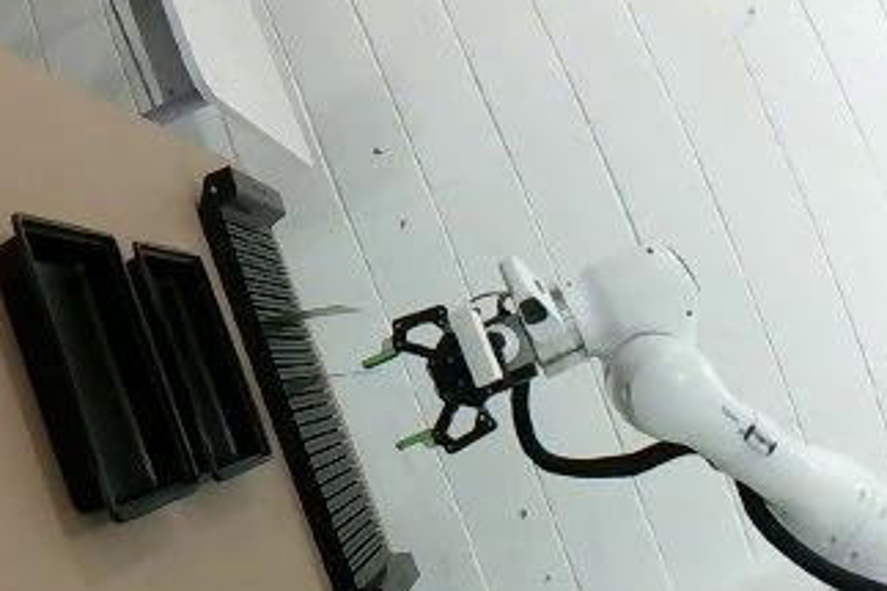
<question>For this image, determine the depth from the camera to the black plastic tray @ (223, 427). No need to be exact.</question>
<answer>Around 80 cm</answer>
